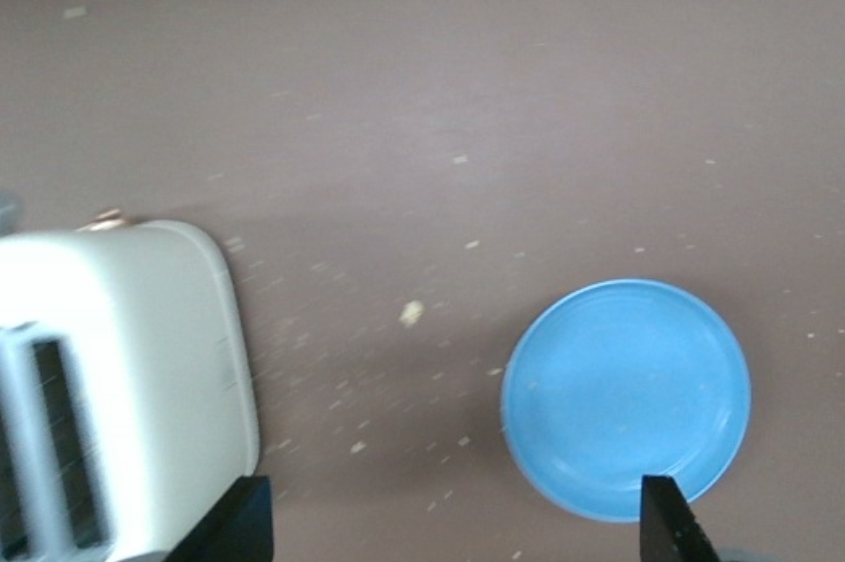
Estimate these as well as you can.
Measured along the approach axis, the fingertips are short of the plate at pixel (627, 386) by 0.350 meters.
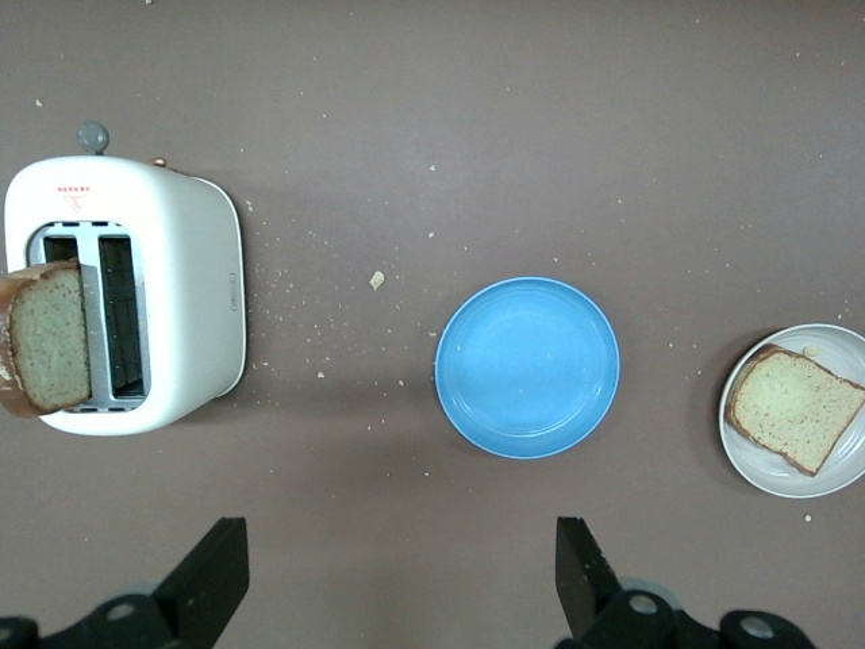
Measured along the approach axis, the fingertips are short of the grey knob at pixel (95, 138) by 0.261 meters.
